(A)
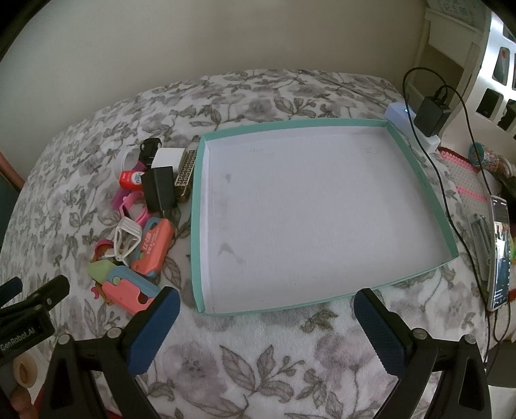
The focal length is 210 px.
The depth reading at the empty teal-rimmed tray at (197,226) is 21 cm.
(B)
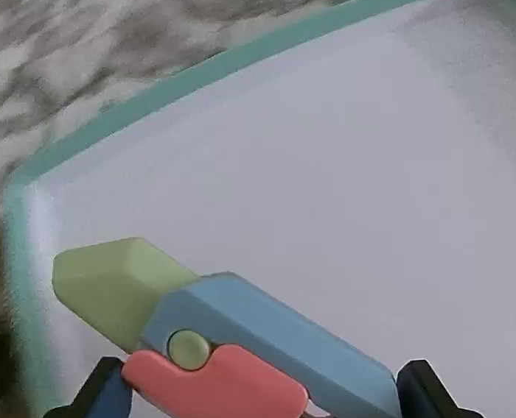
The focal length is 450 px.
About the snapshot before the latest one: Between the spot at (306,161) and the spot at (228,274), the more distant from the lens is the spot at (306,161).
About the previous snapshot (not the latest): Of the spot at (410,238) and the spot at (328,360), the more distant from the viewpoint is the spot at (410,238).
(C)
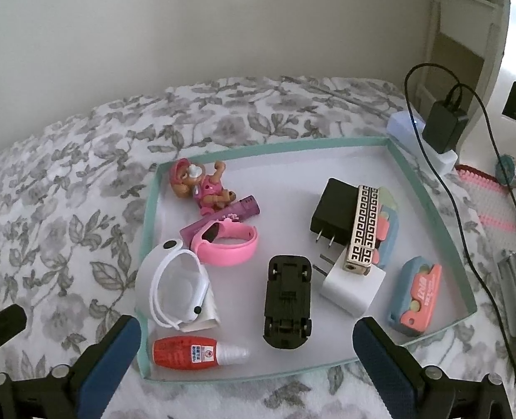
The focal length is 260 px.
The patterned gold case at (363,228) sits 19 cm from the camera.
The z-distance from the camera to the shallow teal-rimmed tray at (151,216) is 24 cm.
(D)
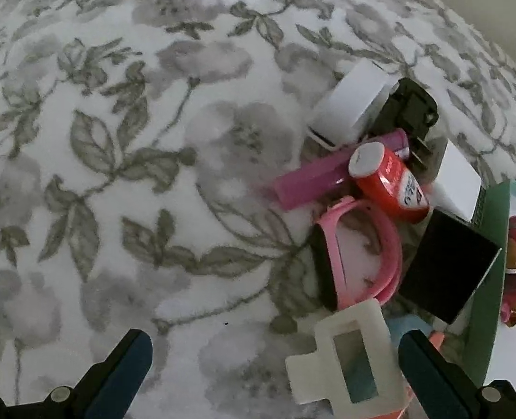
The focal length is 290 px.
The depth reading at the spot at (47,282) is 13 cm.
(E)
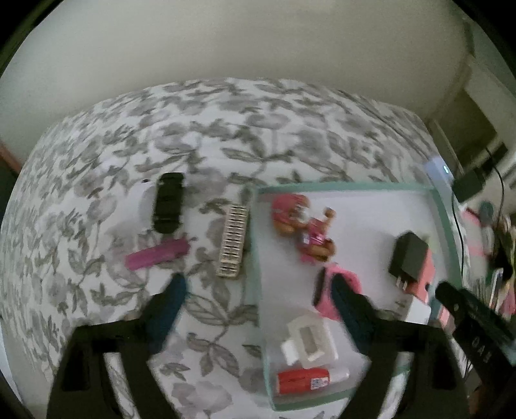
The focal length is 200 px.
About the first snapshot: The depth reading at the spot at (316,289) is 18 cm.
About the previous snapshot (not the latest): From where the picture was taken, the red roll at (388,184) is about 12 cm away.
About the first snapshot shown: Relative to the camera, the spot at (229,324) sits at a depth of 17 cm.
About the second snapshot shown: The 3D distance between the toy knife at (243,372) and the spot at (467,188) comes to 13 cm.
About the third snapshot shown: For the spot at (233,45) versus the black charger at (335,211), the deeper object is the spot at (233,45).
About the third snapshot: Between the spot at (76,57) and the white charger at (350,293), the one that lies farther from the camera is the spot at (76,57).
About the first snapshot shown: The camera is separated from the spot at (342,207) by 22 cm.
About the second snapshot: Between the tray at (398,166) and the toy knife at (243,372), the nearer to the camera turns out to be the toy knife.
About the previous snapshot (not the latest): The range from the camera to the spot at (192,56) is 18 cm.
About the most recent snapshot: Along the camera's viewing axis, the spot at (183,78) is 36 cm out.
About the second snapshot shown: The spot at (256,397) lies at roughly 10 cm from the camera.
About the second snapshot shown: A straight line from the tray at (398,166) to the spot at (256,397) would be 13 cm long.
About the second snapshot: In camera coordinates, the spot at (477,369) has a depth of 15 cm.
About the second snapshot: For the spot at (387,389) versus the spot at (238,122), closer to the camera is the spot at (387,389).
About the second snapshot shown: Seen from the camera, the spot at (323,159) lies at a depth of 20 cm.
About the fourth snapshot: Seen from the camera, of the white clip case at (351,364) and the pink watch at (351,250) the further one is the pink watch.
